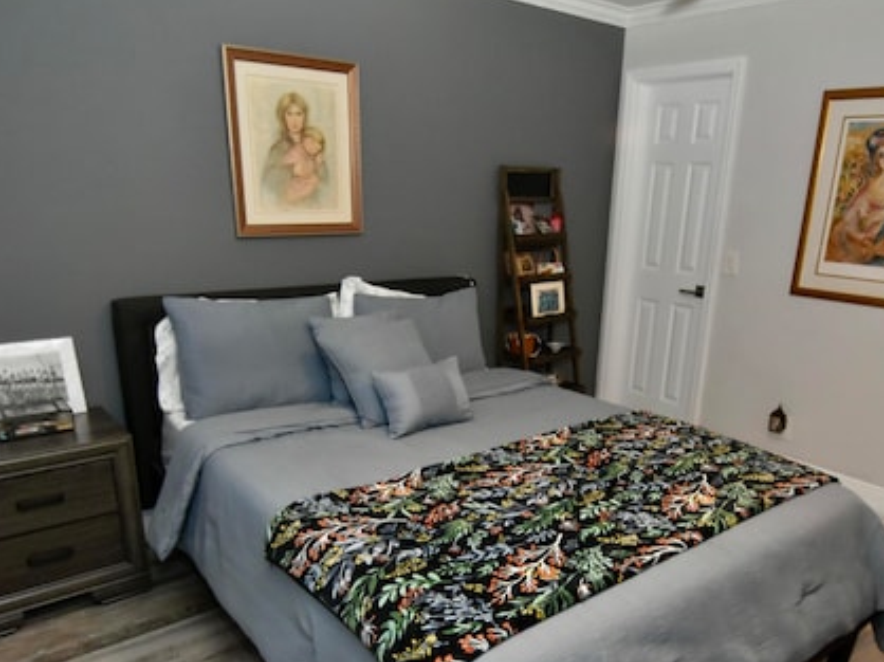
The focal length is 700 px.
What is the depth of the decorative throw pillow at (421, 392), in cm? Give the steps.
Edge pixels: (382, 405), (465, 383)
Actual size ≈ 30.7 cm
Size in the image = √((465 − 382)² + (405 − 383)²) = 86 px
Depth = focal length × actual size ÷ size in the image = 700 × 30.7 ÷ 86 = 249.9 cm
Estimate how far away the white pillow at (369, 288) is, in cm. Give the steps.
Edge pixels: (337, 315), (421, 295)
Actual size ≈ 37.3 cm
Size in the image = √((421 − 337)² + (315 − 295)²) = 86 px
Depth = focal length × actual size ÷ size in the image = 700 × 37.3 ÷ 86 = 303.6 cm
